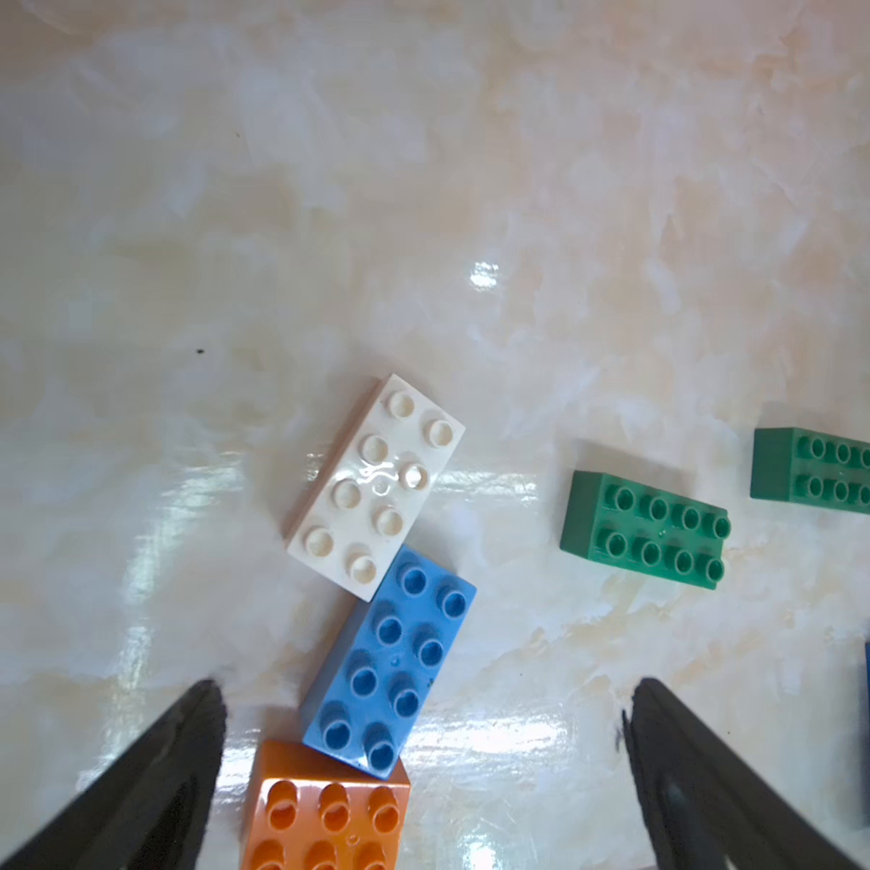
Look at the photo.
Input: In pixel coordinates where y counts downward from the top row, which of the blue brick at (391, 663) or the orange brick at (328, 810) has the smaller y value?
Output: the blue brick
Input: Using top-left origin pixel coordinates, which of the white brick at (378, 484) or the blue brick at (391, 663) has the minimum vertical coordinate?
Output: the white brick
